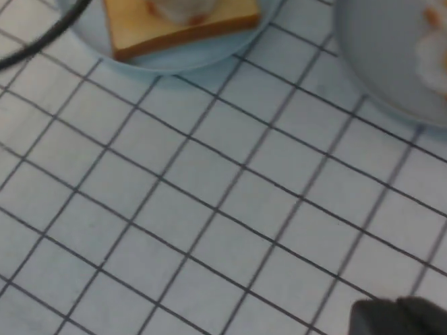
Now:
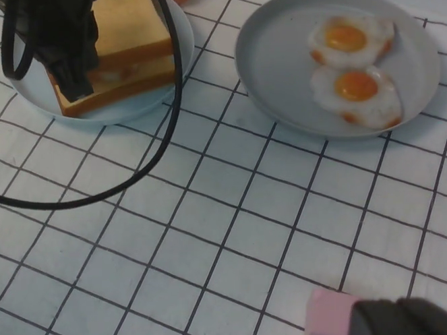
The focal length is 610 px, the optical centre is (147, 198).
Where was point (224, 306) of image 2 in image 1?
[267, 314]
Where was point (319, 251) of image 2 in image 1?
[387, 261]
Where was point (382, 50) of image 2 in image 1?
out of view
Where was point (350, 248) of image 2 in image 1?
[424, 263]
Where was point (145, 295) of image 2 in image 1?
[179, 290]
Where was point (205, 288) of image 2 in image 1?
[249, 290]
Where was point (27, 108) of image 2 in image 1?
[72, 42]
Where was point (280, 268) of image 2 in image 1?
[338, 277]
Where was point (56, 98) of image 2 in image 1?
[108, 34]
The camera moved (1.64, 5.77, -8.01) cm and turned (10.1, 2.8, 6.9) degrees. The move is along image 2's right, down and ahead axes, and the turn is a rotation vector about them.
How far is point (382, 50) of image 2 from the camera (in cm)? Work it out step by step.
In image 1: out of view, so can't triangulate
Depth by eye ≈ 58.4 cm
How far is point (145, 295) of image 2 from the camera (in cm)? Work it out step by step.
In image 1: (179, 290)
Lens distortion: small
Without the rotation = (179, 290) rotated by (-10.1, -2.8, -6.9) degrees = (168, 401)
Disparity in y = 401 - 295 = 106 px
Pixels from centre = 401 - 198 = 203 px
Depth = (focal length · move down - pixels from centre · move ahead) / disparity = (610 · 5.77 - 203 · (-8.01)) / 106 = (3519.7 - (-1626.03)) / 106 = 5145.73 / 106 = 48.5 cm
